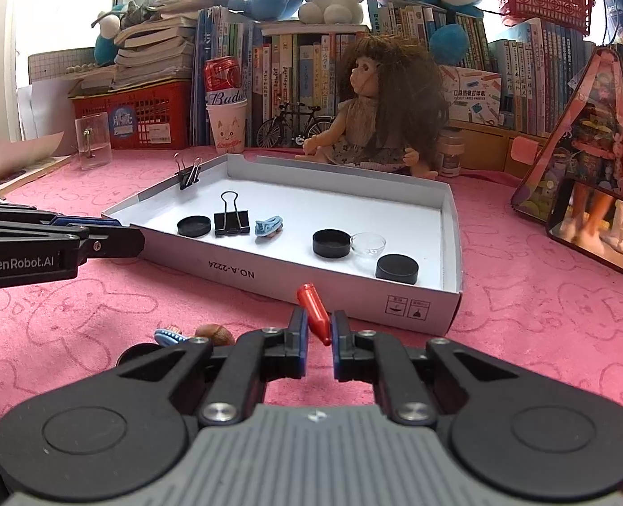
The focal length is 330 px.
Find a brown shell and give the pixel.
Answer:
(215, 334)

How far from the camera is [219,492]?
0.124 ft

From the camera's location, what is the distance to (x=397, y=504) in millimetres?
36

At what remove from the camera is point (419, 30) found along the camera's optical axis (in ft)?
1.645

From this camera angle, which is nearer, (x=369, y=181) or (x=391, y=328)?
(x=391, y=328)

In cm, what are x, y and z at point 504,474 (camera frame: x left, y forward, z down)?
(-3.0, 3.7, 3.5)

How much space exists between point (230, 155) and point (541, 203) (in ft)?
1.393

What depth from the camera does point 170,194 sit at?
0.352m

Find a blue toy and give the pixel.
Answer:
[171,336]

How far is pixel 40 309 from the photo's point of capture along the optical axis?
7.75 inches

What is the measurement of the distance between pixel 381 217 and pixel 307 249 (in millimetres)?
103

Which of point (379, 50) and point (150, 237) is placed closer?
point (150, 237)

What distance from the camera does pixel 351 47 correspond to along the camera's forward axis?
0.467 metres

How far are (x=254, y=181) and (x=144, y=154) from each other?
0.344 m

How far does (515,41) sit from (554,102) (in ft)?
0.458

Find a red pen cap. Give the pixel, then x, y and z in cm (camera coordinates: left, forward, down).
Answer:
(314, 312), at (-0.1, 13.3, 2.4)

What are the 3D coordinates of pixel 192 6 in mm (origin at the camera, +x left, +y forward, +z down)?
(253, 525, -510)

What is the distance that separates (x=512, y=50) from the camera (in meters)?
0.426

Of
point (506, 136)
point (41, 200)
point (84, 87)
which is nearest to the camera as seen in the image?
point (41, 200)

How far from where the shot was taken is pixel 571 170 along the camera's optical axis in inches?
12.40
